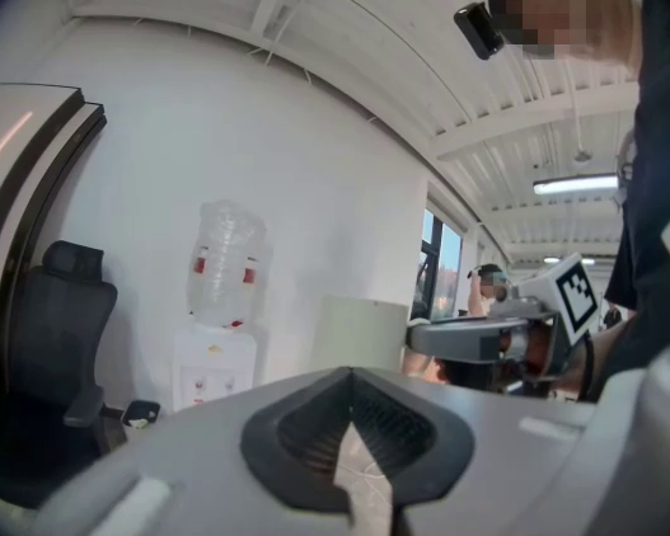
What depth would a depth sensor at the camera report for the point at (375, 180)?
about 155.3 centimetres
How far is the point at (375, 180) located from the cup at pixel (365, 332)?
about 165.7 centimetres
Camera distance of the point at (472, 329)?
about 13.1 centimetres
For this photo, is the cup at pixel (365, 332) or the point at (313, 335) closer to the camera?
the cup at pixel (365, 332)
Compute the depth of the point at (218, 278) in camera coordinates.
about 62.4 centimetres
